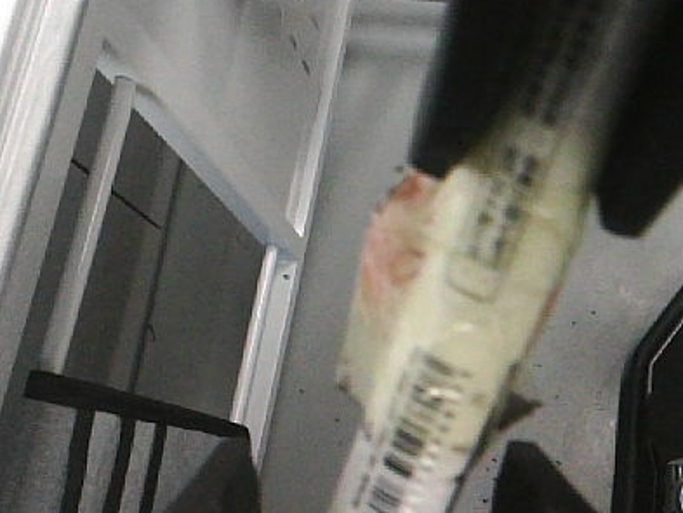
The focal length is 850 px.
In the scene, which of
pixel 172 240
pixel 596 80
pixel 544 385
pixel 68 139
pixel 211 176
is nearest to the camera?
pixel 596 80

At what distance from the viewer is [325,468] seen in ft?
3.426

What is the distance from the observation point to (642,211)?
0.087 metres

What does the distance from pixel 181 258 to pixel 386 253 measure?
105.0 cm

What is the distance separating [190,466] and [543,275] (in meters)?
0.434

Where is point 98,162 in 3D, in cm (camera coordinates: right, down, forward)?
(-10.4, -4.0, 37.4)

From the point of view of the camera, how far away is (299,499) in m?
1.039

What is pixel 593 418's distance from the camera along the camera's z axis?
100.4cm

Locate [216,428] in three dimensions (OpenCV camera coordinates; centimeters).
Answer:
(-7.7, 10.6, 53.2)

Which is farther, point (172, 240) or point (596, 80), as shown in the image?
point (172, 240)

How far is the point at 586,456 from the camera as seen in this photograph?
3.255 ft

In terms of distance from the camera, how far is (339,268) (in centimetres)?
111.8

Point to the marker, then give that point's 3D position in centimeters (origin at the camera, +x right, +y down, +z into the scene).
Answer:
(430, 399), at (1.0, 1.6, 9.3)

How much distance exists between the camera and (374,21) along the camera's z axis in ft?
4.002

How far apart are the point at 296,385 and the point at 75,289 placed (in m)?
0.730

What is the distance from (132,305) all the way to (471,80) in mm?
1008

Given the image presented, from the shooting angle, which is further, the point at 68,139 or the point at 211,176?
the point at 211,176

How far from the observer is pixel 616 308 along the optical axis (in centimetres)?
103.9
